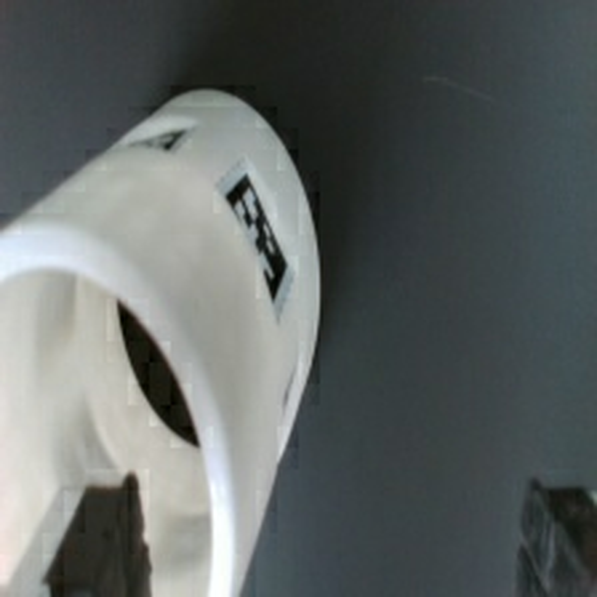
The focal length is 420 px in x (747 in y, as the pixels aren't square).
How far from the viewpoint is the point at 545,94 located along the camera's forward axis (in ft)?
0.52

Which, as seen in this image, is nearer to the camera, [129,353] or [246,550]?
[246,550]

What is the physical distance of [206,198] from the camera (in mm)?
101

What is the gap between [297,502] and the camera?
0.606ft

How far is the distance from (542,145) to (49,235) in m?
0.16

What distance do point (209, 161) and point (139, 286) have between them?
4.4cm

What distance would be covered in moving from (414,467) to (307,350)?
6.0 cm

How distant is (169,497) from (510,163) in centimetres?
14.5

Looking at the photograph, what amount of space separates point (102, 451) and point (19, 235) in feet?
0.26

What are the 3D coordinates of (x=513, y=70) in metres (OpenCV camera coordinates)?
(0.079, -0.047, 0.158)

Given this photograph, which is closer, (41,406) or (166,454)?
(41,406)

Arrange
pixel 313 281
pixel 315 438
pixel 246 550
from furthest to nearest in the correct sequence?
pixel 315 438 > pixel 313 281 > pixel 246 550

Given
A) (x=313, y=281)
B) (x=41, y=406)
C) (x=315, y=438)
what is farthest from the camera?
(x=315, y=438)

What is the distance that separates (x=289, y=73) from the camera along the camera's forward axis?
0.533ft

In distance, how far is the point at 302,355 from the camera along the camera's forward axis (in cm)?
14.6

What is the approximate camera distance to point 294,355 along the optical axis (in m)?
0.13

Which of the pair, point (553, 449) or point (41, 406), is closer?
point (41, 406)

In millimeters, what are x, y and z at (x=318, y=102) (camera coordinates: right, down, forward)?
(6, -42, 163)

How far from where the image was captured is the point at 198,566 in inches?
4.78

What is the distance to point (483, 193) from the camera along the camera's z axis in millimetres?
164

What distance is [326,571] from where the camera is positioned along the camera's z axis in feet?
0.62

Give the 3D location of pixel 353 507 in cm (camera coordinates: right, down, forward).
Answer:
(2.2, 5.3, 18.4)

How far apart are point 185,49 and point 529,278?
0.473 feet
